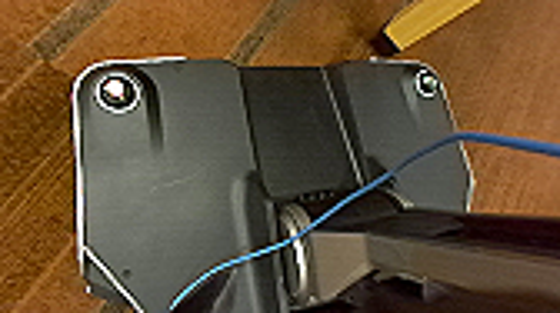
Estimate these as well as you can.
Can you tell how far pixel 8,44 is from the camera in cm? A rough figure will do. 48cm
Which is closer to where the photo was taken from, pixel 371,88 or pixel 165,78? pixel 165,78
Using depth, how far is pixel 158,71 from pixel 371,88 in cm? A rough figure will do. 36cm
